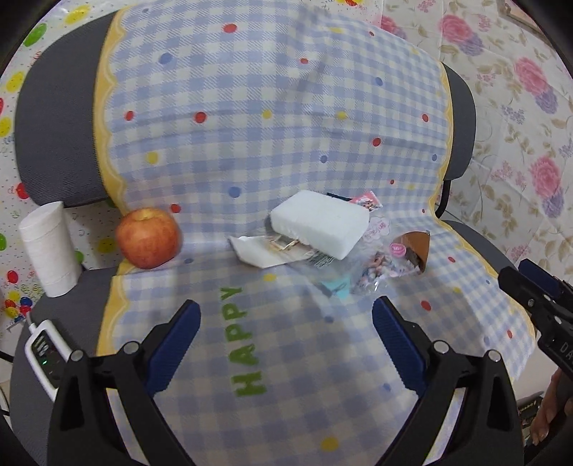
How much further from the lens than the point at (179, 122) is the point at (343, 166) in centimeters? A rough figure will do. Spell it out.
Twelve centimetres
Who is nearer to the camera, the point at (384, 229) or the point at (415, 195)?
The point at (384, 229)
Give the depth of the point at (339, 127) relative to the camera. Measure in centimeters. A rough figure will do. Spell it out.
Twenty-six centimetres
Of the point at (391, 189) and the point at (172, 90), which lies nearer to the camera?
The point at (172, 90)
